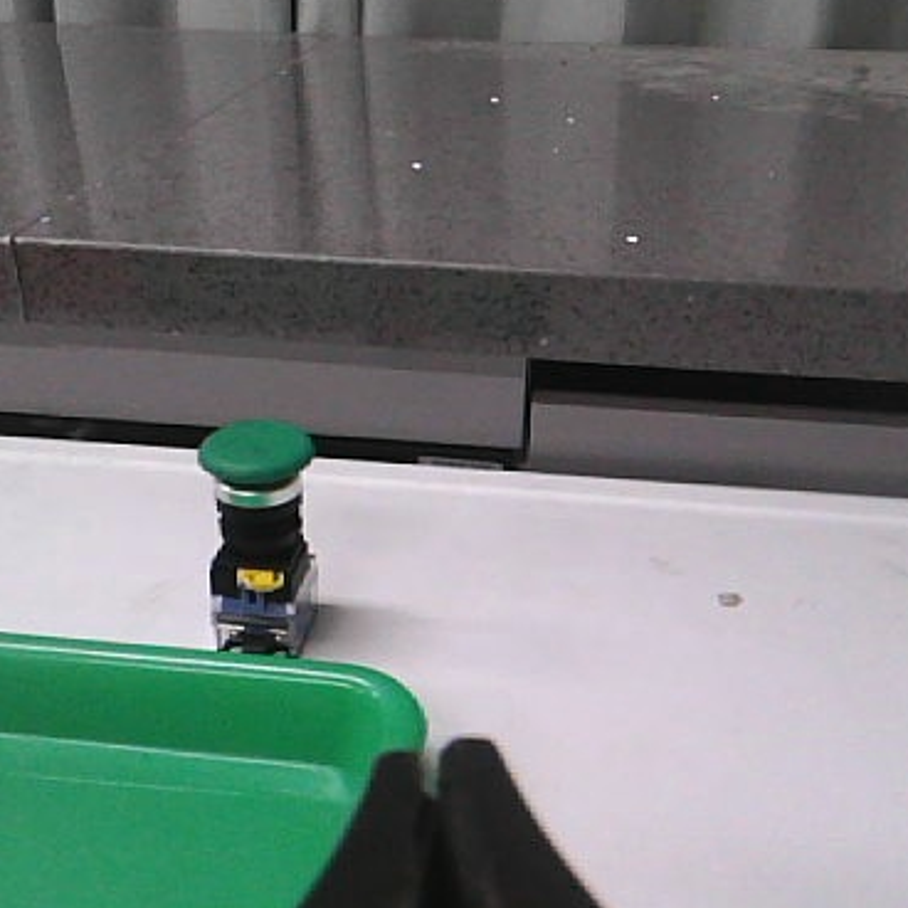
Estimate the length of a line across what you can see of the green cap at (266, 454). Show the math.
Actual span ~ 3.6 cm
Edges: (201, 454), (312, 454)
Span in pixels = 312 - 201 = 111 px
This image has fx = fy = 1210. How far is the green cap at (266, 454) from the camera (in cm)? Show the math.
Depth = focal length * actual span / span in pixels = 1210 * 3.6 / 111 = 39.2 cm
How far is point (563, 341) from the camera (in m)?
0.511
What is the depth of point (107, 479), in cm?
54.2
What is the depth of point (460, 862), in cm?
8.9
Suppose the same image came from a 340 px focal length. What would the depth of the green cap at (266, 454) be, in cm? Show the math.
Depth = focal length * actual span / span in pixels = 340 * 3.6 / 111 = 11.0 cm
